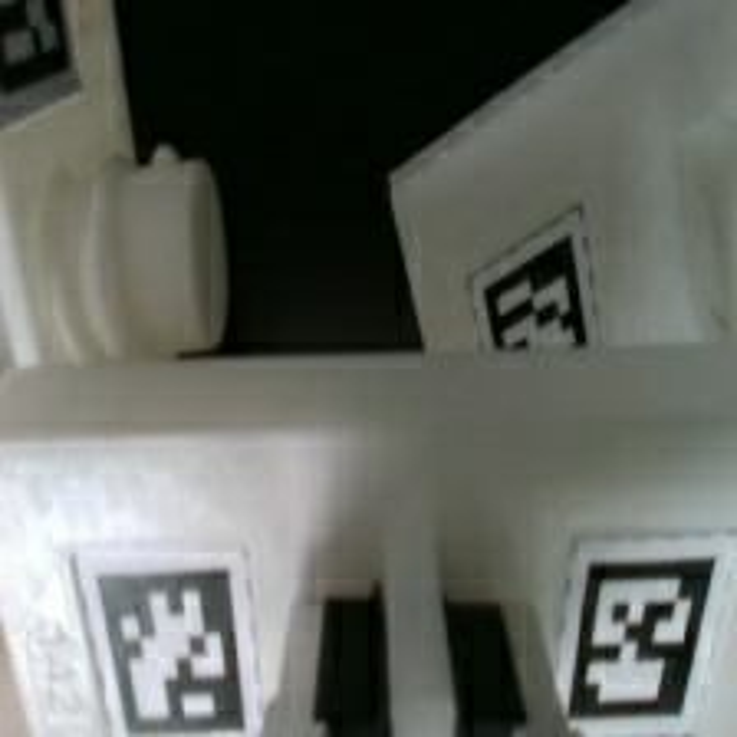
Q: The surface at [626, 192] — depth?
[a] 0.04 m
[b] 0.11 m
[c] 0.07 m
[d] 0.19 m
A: b
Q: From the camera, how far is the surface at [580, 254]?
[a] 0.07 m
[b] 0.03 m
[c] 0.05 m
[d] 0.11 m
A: d
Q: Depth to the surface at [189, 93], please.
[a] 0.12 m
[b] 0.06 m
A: a
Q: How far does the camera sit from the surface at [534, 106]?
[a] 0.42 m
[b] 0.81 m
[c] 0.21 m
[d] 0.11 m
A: d
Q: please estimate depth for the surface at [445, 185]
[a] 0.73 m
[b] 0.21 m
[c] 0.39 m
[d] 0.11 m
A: d
